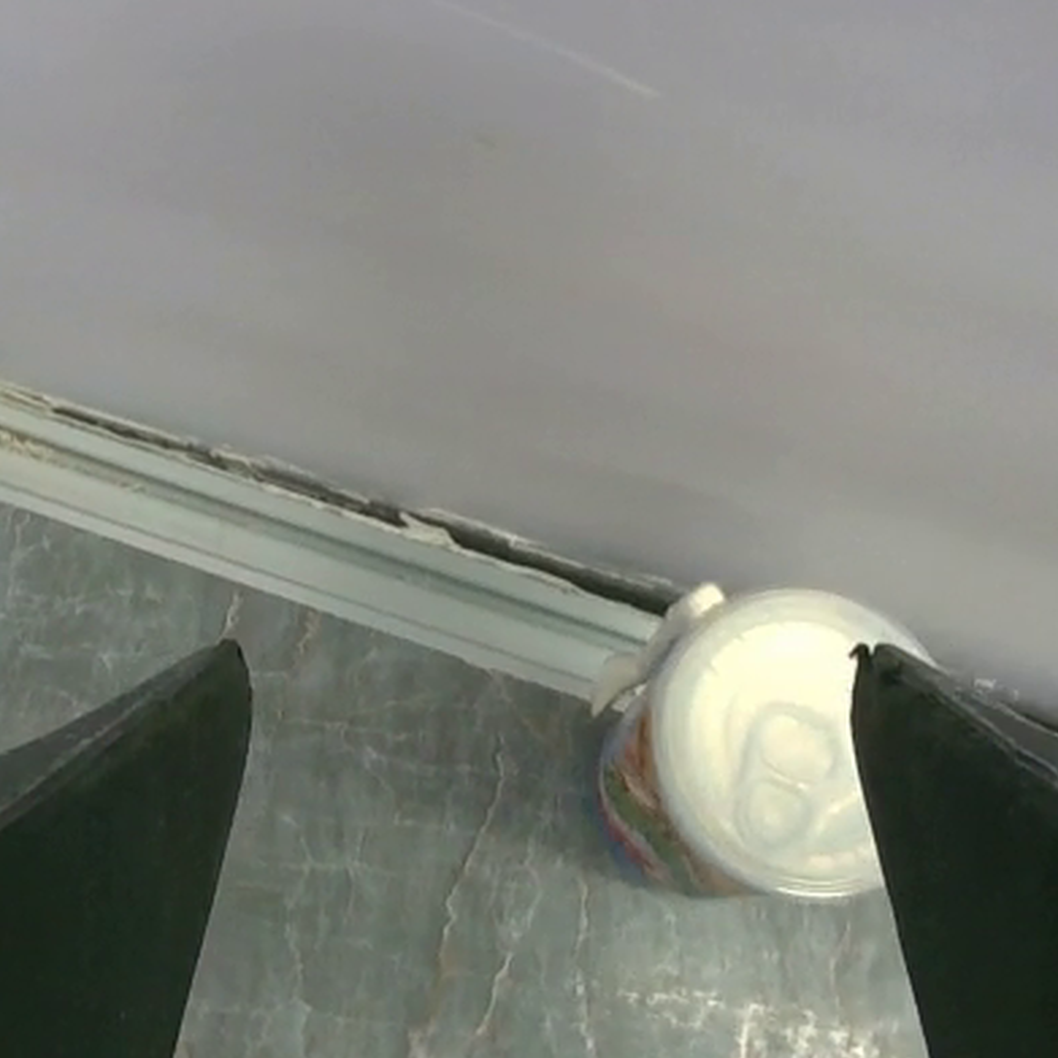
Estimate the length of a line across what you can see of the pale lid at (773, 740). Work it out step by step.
Real size ≈ 6.2 cm
Opposite edges: (746, 884), (802, 592)
Size in the image = √((802 − 746)² + (884 − 592)²) = 297 px
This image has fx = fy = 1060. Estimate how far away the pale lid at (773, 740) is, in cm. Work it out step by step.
Depth = focal length × real size ÷ size in the image = 1060 × 6.2 ÷ 297 = 22.1 cm
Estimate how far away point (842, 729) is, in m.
0.222
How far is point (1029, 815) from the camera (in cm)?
9.5
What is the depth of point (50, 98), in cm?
23.0
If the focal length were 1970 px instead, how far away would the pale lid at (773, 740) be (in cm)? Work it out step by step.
Depth = focal length × real size ÷ size in the image = 1970 × 6.2 ÷ 297 = 41.1 cm
